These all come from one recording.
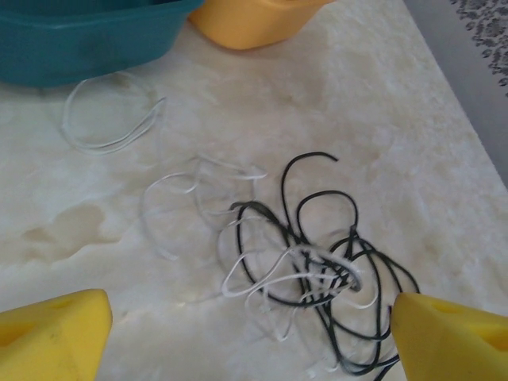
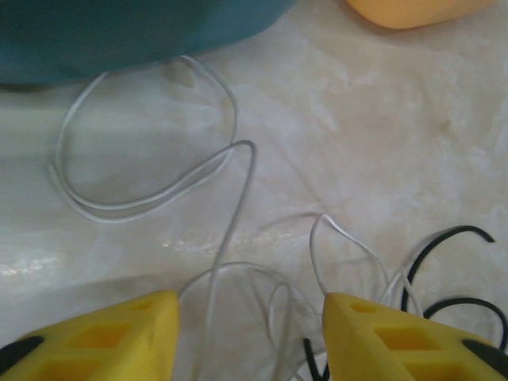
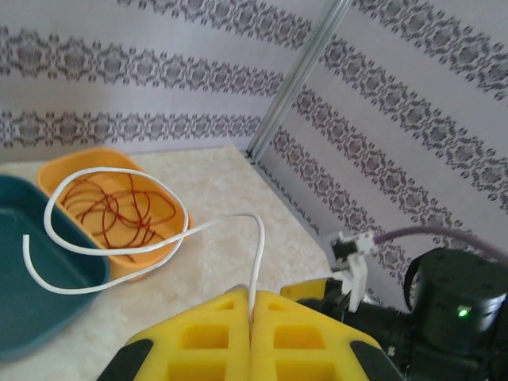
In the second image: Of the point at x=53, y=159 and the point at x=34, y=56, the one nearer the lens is the point at x=34, y=56.
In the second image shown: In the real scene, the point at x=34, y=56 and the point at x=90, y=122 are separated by 3.5 cm, point to point.
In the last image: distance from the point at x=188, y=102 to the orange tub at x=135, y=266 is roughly 39.4 cm
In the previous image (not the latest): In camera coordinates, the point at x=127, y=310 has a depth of 7.7 cm.
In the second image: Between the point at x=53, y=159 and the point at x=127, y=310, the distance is 5.6 cm.
